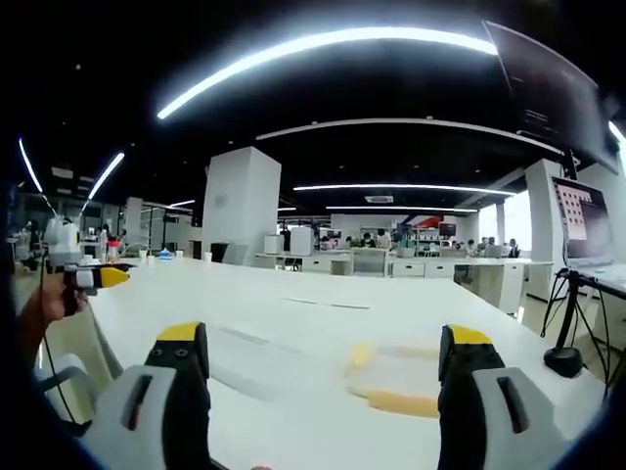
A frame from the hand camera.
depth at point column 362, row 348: 0.4 m
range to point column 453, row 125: 2.2 m
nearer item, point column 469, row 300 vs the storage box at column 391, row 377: the storage box at column 391, row 377
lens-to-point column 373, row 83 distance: 1.9 m
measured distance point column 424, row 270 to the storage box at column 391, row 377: 2.4 m
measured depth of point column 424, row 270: 2.3 m
